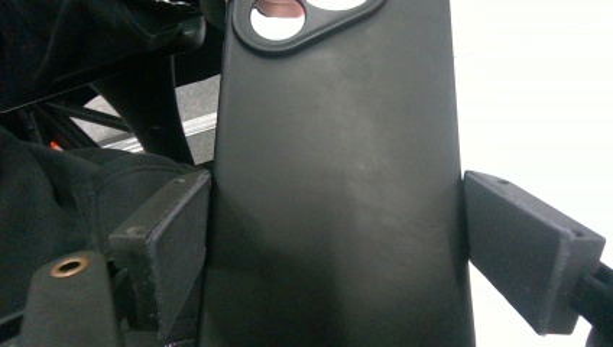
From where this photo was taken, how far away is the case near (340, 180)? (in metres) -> 0.083 m
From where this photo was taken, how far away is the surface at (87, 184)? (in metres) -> 0.228 m
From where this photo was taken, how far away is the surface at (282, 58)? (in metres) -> 0.093 m
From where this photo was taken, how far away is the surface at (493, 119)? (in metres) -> 0.263 m
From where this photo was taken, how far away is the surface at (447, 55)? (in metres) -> 0.094 m
